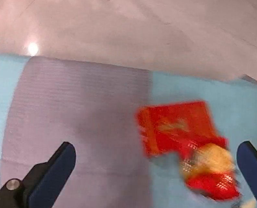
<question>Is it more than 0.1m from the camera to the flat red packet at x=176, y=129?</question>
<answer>Yes</answer>
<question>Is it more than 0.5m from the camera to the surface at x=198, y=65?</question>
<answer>Yes</answer>
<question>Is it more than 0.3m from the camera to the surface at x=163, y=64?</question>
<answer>Yes</answer>
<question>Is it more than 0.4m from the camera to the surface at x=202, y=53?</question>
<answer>Yes</answer>
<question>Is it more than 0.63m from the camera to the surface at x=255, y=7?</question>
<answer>Yes</answer>
